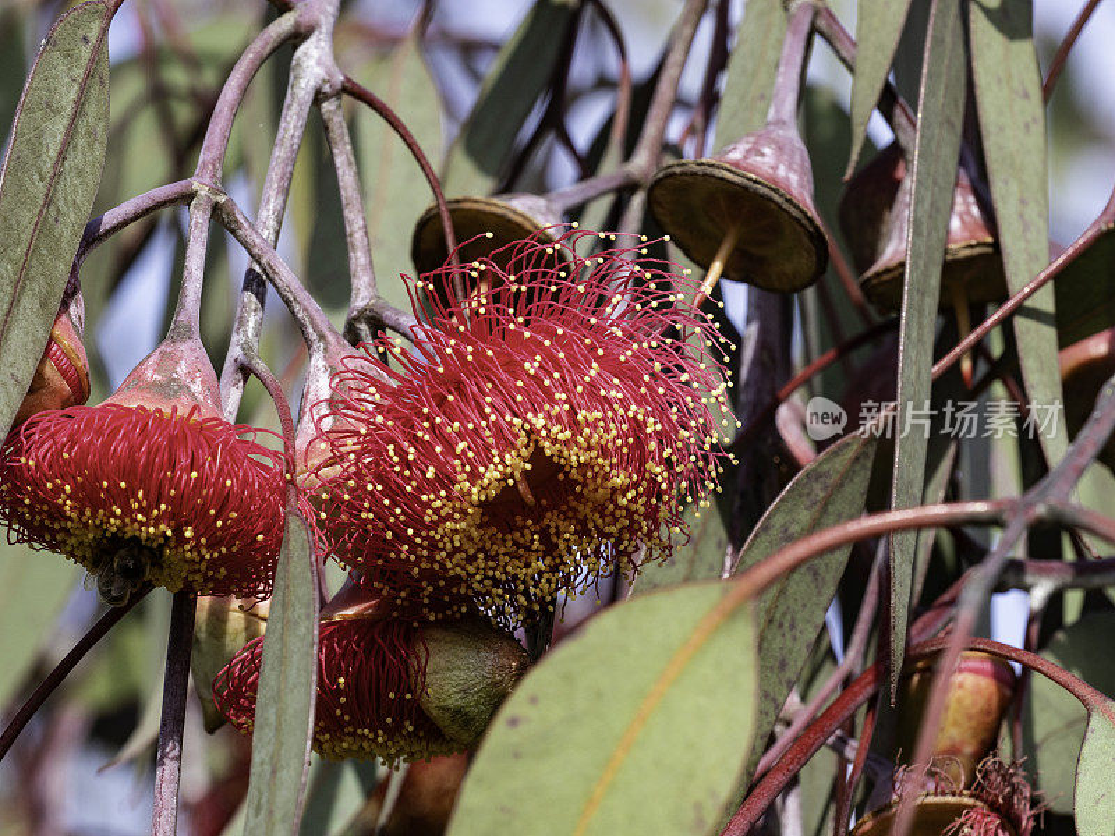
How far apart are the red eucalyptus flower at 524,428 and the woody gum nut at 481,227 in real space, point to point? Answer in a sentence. The distance of the red eucalyptus flower at 524,428 from the woody gum nut at 481,227 is about 6.1 cm.
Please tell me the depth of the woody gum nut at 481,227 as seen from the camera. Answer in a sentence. In this image, the depth of the woody gum nut at 481,227 is roughly 31.2 cm.
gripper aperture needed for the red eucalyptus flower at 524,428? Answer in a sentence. The real-world width of the red eucalyptus flower at 524,428 is close to 5.4 cm.
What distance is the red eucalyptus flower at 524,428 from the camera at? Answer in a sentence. The red eucalyptus flower at 524,428 has a depth from the camera of 25.9 cm.
